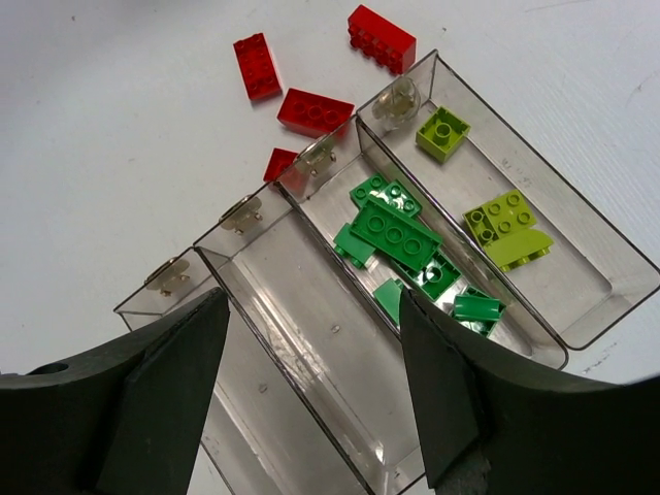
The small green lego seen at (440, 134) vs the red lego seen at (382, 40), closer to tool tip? The small green lego
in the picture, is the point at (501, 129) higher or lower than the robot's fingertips Higher
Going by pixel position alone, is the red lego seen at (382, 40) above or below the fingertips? Above
